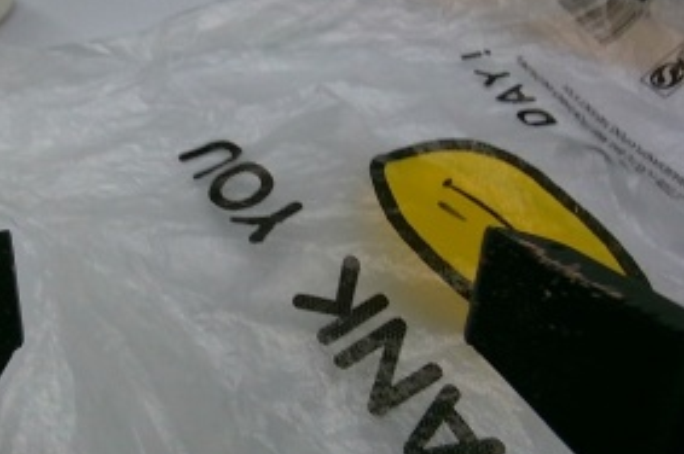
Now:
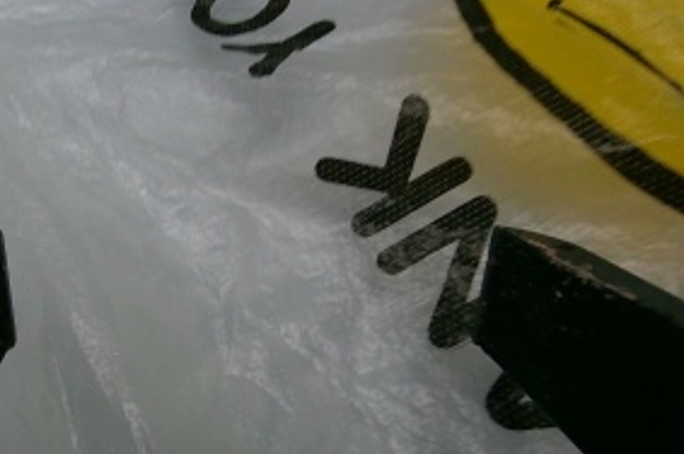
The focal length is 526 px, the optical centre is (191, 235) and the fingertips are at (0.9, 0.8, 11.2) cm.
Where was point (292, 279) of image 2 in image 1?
[280, 373]
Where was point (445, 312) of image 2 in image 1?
[378, 392]
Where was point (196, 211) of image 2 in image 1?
[217, 328]
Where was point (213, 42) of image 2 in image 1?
[224, 215]
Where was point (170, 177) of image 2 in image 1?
[199, 306]
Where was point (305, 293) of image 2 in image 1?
[289, 381]
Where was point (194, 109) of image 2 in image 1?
[213, 262]
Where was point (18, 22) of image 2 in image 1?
[91, 197]
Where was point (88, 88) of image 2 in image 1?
[143, 247]
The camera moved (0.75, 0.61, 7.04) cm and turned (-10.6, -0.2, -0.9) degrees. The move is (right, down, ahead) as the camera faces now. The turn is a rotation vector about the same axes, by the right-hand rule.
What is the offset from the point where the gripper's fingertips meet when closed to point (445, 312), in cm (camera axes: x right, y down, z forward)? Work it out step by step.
In image 1: (378, 392)
Lens distortion: small
Without the rotation = (378, 392) rotated by (10.6, 0.2, 0.9) degrees = (371, 293)
Disparity in x = 371 - 445 = -74 px
Pixels from centre = 371 - 191 = 180 px
Depth = (focal length * move right - pixels from centre * move ahead) / disparity = (526 * 0.75 - 180 * 7.04) / (-74) = (394.5 - 1267.2) / (-74) = -872.7 / (-74) = 11.8 cm
Right of the camera = (x - centre x) * depth / focal length = (445 - 191) * 11.8 / 526 = 5.7 cm
Down from the camera = (y - centre y) * depth / focal length = (312 - 235) * 11.8 / 526 = 1.7 cm
Offset = (right, down, depth) - fingertips = (5.7, 1.7, 11.8) - (0.9, 0.8, 11.2) = (4.8, 0.9, 0.6) cm
Would closing now pinch that exact spot? maybe
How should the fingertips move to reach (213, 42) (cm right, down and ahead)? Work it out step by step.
In image 1: (224, 215)
Lens distortion: small
Without the rotation = (224, 215) rotated by (10.6, 0.2, 0.9) degrees = (228, 116)
Disparity in y = 116 - 42 = 74 px
Pixels from centre = 116 - 235 = -119 px
Depth = (focal length * move down - pixels from centre * move ahead) / disparity = (526 * 0.61 - (-119) * 7.04) / 74 = (320.86 - (-837.76)) / 74 = 1158.62 / 74 = 15.7 cm
Right of the camera = (x - centre x) * depth / focal length = (213 - 191) * 15.7 / 526 = 0.7 cm
Down from the camera = (y - centre y) * depth / focal length = (42 - 235) * 15.7 / 526 = -5.8 cm
Offset = (right, down, depth) - fingertips = (0.7, -5.8, 15.7) - (0.9, 0.8, 11.2) = (-0.2, -6.6, 4.5) cm
Would closing now pinch that exact spot? no
